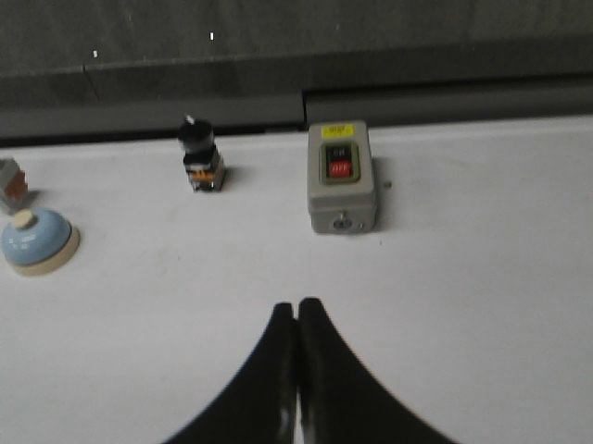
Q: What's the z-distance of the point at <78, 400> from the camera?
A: 33.0 cm.
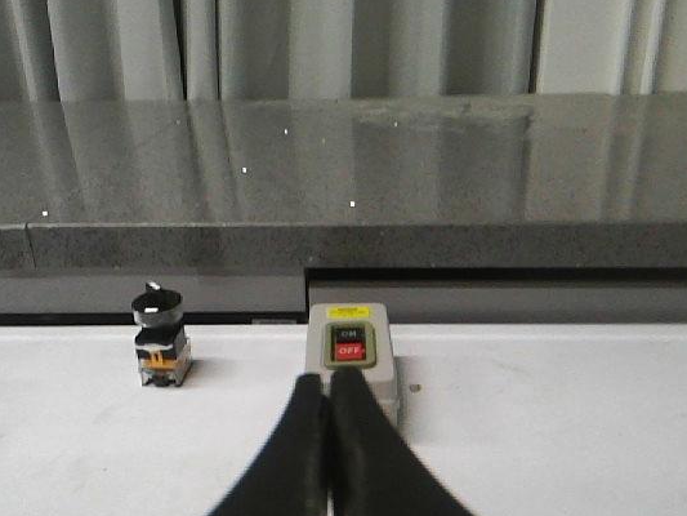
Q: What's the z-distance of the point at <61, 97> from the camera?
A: 108.7 cm.
